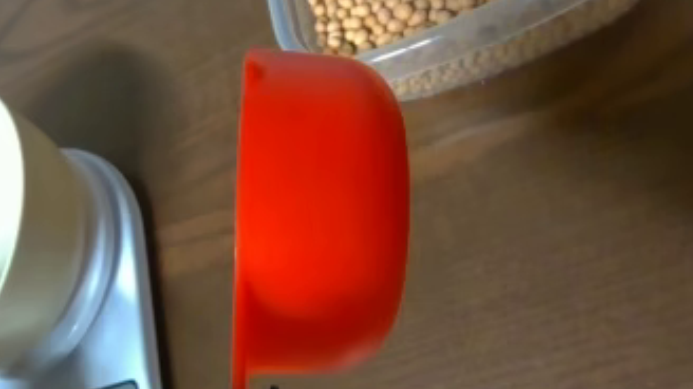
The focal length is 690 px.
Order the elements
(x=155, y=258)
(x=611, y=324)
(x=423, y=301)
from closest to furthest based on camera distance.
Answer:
(x=611, y=324), (x=423, y=301), (x=155, y=258)

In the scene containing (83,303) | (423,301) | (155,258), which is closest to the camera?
(423,301)

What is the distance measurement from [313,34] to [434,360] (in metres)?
0.15

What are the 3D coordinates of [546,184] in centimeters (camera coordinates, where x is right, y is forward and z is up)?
(8.2, 30.7, 0.4)

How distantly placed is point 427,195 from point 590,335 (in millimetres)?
91

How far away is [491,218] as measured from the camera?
31.2cm

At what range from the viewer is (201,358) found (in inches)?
13.95

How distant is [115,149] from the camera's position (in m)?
0.43

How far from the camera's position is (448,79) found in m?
0.32

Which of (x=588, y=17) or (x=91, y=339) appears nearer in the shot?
(x=588, y=17)

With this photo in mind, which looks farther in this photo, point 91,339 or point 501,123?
point 91,339

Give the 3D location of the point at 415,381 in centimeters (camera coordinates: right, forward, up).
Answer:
(2.9, 30.5, -8.2)

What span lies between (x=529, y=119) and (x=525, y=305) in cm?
8.2

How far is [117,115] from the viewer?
435 millimetres

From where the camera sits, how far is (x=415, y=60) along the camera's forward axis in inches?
10.72

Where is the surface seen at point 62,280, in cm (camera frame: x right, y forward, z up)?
(-14.6, 33.4, -4.4)

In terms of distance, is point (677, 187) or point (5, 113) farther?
point (5, 113)

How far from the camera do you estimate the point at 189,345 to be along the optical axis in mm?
360

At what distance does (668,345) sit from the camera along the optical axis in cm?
27.1

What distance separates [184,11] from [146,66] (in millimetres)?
43

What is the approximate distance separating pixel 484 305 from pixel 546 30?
11.4 cm

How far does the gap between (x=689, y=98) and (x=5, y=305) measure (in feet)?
0.99

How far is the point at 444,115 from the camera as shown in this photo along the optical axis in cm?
33.6
